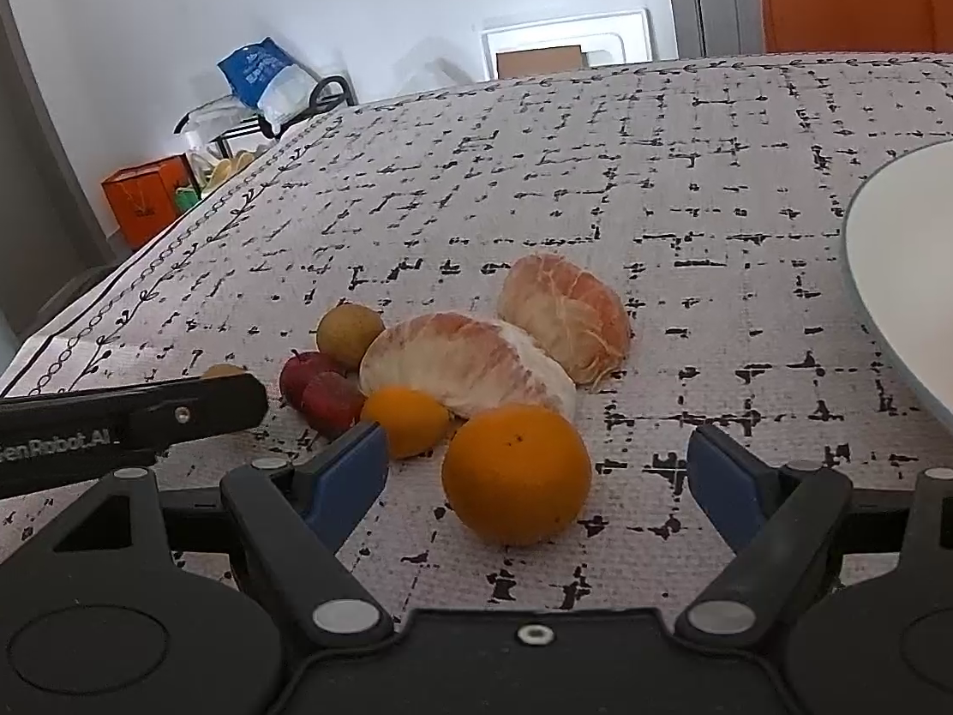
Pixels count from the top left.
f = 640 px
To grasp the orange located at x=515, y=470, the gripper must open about 3.9cm.
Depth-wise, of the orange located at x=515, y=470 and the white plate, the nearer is the orange.
